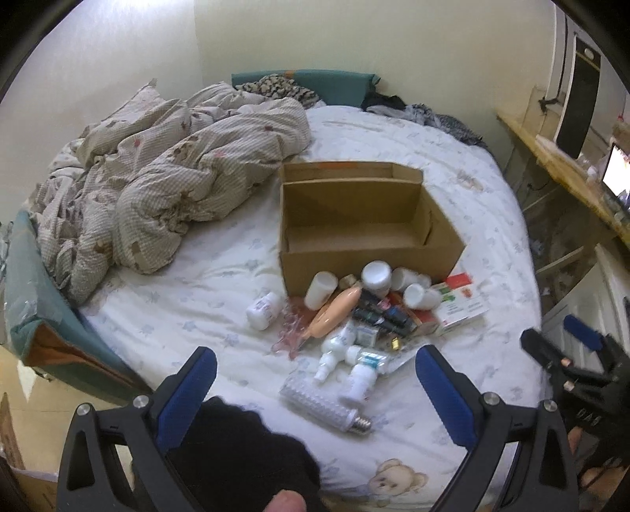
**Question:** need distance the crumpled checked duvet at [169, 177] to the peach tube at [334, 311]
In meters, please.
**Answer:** 0.378

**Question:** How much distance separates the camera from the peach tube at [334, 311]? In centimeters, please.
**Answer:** 31.1

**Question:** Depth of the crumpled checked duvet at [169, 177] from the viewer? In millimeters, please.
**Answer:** 363

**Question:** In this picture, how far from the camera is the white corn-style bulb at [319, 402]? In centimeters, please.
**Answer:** 26.0

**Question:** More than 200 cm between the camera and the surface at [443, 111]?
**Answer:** no

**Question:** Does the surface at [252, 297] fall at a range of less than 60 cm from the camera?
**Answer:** yes

